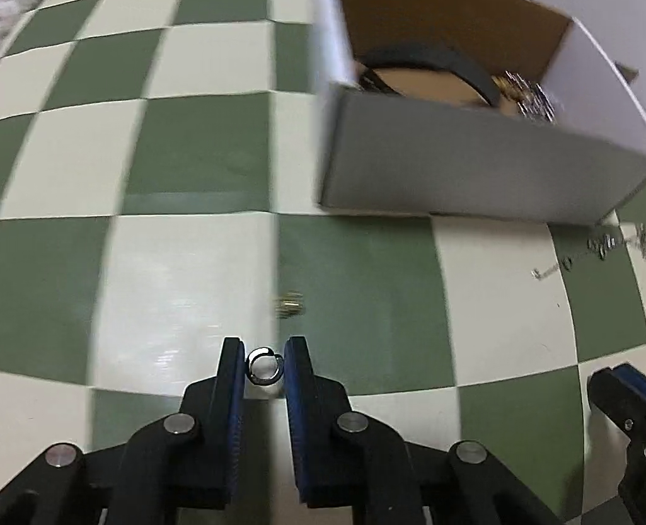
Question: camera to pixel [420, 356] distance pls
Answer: ~16 centimetres

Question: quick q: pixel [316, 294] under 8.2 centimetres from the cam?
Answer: no

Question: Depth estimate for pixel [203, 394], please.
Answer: ~9 centimetres

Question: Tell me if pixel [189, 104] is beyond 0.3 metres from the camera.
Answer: no

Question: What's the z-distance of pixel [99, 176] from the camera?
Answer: ~18 centimetres

